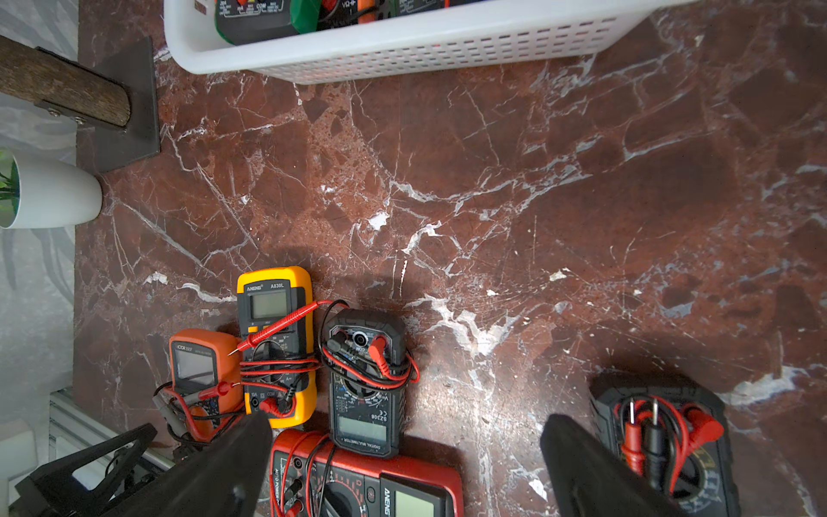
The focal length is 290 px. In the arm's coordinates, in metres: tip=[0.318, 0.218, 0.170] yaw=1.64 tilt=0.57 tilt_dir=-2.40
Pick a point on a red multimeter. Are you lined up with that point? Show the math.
Red multimeter: pixel (374, 487)
Going straight down, the gripper lands at: (477, 320)
Offset right in the picture ~ -0.080 m
Offset up in the picture ~ -0.136 m
Picture right, in the arm's axes = (cos(yaw), sin(yaw)) = (cos(1.64), sin(1.64)) = (-0.069, 0.998)
Picture up, in the arm's axes = (-sin(yaw), cos(yaw)) = (-0.998, -0.069)
Move = offset right * picture right + offset up * picture up = -0.080 * (-0.069, 0.998) + (-0.136) * (-0.998, -0.069) = (0.141, -0.070) m
New position = tip + move = (0.318, 0.218) + (0.141, -0.070) = (0.459, 0.148) m
Distance to move = sqrt(0.141**2 + (-0.070)**2) = 0.157 m
Lined up (within 0.02 m)? 0.157 >= 0.02, so no
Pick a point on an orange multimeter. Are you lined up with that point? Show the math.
Orange multimeter: pixel (205, 365)
Going straight down, the gripper lands at: (477, 320)
Offset right in the picture ~ -0.274 m
Offset up in the picture ~ -0.060 m
Picture right, in the arm's axes = (cos(yaw), sin(yaw)) = (cos(1.64), sin(1.64)) = (-0.069, 0.998)
Picture up, in the arm's axes = (-sin(yaw), cos(yaw)) = (-0.998, -0.069)
Move = offset right * picture right + offset up * picture up = -0.274 * (-0.069, 0.998) + (-0.060) * (-0.998, -0.069) = (0.079, -0.269) m
New position = tip + move = (0.318, 0.218) + (0.079, -0.269) = (0.397, -0.051) m
Distance to move = sqrt(0.079**2 + (-0.269)**2) = 0.280 m
Lined up (within 0.02 m)? 0.280 >= 0.02, so no
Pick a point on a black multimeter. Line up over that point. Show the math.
Black multimeter: pixel (366, 412)
Going straight down, the gripper lands at: (477, 320)
Offset right in the picture ~ -0.086 m
Offset up in the picture ~ -0.074 m
Picture right, in the arm's axes = (cos(yaw), sin(yaw)) = (cos(1.64), sin(1.64)) = (-0.069, 0.998)
Picture up, in the arm's axes = (-sin(yaw), cos(yaw)) = (-0.998, -0.069)
Move = offset right * picture right + offset up * picture up = -0.086 * (-0.069, 0.998) + (-0.074) * (-0.998, -0.069) = (0.080, -0.081) m
New position = tip + move = (0.318, 0.218) + (0.080, -0.081) = (0.398, 0.137) m
Distance to move = sqrt(0.080**2 + (-0.081)**2) = 0.114 m
Lined up to begin with (within 0.02 m)? 0.114 >= 0.02, so no
